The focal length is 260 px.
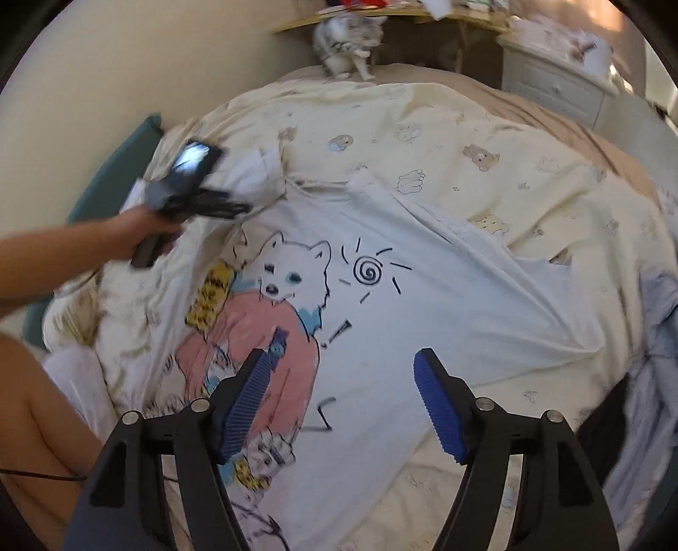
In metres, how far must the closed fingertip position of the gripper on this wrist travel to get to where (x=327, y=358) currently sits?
0.177

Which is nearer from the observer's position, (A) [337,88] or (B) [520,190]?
(B) [520,190]

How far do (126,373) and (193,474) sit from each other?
0.551m

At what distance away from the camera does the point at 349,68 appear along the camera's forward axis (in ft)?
1.935

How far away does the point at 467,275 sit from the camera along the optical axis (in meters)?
0.288

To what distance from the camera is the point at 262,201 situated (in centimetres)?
43.6

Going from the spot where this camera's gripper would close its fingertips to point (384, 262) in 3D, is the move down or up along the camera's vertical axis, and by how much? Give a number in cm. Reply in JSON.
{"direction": "up", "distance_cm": 6.0}

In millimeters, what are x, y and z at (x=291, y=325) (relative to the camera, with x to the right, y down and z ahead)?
(-62, 56, 328)

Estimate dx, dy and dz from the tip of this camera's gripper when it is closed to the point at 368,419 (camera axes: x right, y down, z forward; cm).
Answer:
(3.0, 11.4, 12.8)

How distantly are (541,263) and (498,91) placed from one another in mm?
540

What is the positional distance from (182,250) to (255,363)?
0.479 meters

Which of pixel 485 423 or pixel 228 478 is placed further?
pixel 228 478

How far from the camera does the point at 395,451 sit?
0.770 ft

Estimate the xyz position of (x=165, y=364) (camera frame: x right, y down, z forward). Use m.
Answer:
(-0.307, 0.145, 0.367)

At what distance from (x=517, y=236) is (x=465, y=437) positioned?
12.42 inches

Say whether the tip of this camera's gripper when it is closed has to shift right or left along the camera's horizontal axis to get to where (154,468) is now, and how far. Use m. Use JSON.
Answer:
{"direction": "left", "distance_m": 0.062}

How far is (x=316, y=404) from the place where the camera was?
0.277 meters

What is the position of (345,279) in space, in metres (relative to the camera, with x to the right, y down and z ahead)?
(0.007, -0.003, 0.334)

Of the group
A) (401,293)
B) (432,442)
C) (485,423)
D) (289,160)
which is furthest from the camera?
(289,160)

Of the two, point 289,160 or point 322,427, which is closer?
point 322,427

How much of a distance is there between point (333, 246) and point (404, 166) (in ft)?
0.565

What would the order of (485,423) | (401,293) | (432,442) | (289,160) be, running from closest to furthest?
(485,423), (432,442), (401,293), (289,160)

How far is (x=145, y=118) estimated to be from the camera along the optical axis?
544 millimetres

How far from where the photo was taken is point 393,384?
0.873ft

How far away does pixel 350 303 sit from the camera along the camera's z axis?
0.318 meters

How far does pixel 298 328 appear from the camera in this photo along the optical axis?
32.3 cm

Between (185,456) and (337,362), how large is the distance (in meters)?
0.250
